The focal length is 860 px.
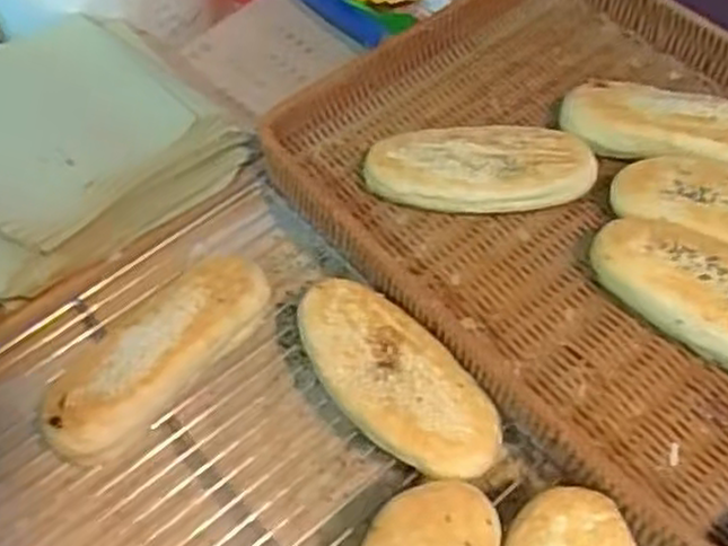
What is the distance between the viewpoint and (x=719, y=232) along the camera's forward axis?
1.686 feet

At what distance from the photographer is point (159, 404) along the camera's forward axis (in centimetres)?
49.7

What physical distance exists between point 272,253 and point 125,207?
0.343 ft

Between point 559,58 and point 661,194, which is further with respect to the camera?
point 559,58

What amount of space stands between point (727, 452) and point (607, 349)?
0.087m

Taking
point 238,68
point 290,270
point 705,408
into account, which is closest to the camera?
point 705,408

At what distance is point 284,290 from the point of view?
0.617 meters

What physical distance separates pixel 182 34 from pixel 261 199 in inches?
9.14

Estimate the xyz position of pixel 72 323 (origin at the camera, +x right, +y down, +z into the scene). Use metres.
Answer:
(-0.188, 0.032, 0.565)

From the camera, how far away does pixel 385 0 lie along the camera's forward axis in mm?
724

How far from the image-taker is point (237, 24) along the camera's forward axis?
0.751m

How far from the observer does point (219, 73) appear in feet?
2.509

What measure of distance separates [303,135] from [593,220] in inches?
8.37

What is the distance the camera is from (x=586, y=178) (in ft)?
1.830

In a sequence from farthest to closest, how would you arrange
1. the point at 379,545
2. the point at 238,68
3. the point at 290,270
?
the point at 238,68 → the point at 290,270 → the point at 379,545

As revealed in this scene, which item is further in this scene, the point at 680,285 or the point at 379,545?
the point at 680,285

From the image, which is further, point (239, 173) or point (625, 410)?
point (239, 173)

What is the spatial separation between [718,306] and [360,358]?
20.3cm

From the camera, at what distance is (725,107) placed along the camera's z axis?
0.559 metres

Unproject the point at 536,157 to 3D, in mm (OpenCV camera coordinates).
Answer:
(112, -75, 556)

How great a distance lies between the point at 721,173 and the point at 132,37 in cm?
47.0

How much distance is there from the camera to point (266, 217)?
2.051ft

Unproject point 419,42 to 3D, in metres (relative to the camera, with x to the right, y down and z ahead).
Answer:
(0.041, -0.170, 0.636)
